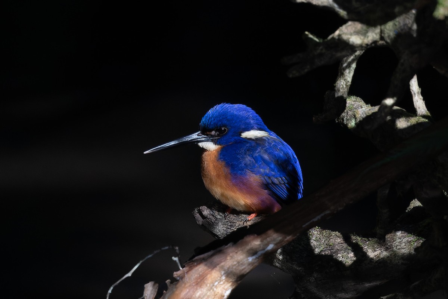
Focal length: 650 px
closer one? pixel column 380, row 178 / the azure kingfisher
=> Pixel column 380, row 178
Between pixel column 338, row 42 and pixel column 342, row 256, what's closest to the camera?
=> Pixel column 338, row 42
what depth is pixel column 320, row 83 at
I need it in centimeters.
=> 57.1 cm
